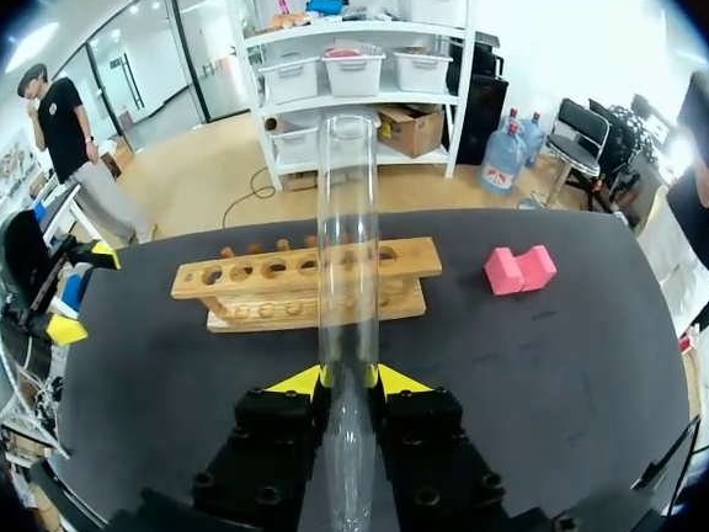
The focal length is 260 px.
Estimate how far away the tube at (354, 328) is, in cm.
9.9
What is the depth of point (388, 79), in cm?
121.9
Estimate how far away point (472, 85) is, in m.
1.157
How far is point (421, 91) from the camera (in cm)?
112.8
